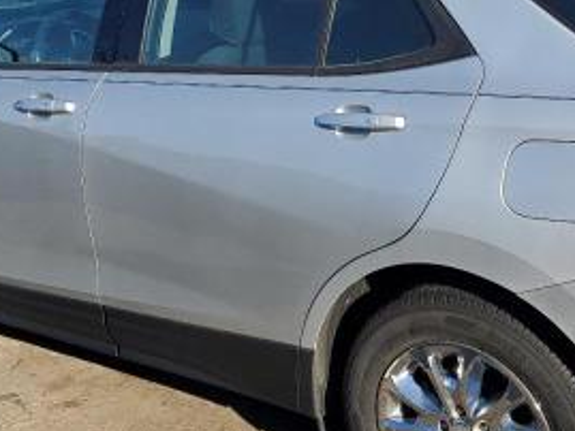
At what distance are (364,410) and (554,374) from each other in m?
0.63

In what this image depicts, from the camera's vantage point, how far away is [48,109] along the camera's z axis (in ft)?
12.1

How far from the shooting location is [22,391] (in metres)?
4.38

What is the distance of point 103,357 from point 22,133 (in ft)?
3.91

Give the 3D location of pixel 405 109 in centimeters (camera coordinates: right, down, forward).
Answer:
(30, -27, 290)

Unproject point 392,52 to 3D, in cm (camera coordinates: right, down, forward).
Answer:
(28, -44, 301)

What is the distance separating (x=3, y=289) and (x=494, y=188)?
2.06 metres

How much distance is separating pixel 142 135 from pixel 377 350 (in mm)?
976

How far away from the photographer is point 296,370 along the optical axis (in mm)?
3291

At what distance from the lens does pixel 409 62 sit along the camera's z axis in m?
2.95

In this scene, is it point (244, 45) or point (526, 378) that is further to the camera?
point (244, 45)

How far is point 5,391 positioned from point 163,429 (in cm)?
74

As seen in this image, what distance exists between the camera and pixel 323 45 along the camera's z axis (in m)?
3.16

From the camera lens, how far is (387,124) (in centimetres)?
291

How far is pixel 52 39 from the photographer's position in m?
3.93

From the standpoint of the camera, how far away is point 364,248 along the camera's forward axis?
2963mm

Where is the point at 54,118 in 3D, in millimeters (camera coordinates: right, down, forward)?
(-739, -311, 3683)

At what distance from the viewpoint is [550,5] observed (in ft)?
9.11

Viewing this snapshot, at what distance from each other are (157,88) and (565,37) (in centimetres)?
130
